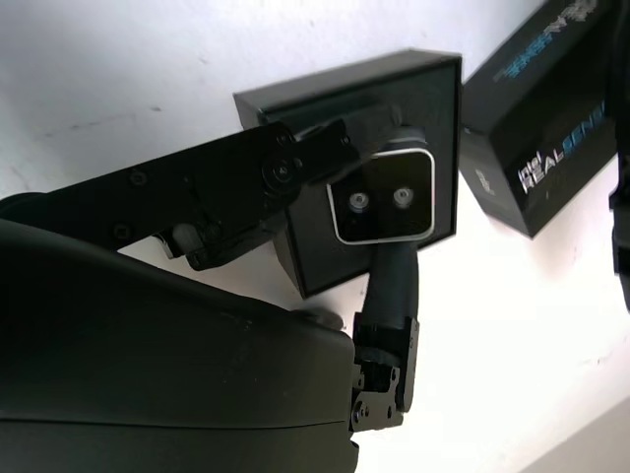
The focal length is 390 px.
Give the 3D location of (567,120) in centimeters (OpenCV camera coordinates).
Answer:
(12.6, -6.0, 19.7)

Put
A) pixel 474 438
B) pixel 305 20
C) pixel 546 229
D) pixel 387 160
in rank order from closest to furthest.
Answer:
pixel 387 160 < pixel 305 20 < pixel 546 229 < pixel 474 438

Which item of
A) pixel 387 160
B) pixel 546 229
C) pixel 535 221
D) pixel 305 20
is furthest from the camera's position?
pixel 546 229

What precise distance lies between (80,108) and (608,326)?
564mm

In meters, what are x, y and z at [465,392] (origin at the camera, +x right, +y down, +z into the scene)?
(0.135, 0.148, 0.367)

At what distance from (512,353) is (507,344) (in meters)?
0.02

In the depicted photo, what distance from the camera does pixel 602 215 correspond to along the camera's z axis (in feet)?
1.12

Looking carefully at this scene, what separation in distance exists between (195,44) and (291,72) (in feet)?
0.13

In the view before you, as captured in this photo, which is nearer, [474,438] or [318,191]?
[318,191]

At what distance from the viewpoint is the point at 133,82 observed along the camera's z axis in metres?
0.15

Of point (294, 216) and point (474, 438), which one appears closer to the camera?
point (294, 216)

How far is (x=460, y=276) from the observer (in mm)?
287

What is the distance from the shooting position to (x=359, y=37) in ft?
0.57

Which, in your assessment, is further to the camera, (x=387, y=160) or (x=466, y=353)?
(x=466, y=353)

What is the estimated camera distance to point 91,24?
0.436 feet

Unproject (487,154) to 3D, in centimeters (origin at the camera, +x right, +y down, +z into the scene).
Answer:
(8.2, -4.1, 19.1)

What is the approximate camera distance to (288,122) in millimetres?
137

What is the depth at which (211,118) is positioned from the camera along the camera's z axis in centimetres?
16.3

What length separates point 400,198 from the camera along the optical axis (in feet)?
0.48

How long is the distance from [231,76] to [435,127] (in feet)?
0.29

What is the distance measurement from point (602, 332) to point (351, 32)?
485mm

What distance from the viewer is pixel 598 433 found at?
624 millimetres

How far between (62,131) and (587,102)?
9.48 inches
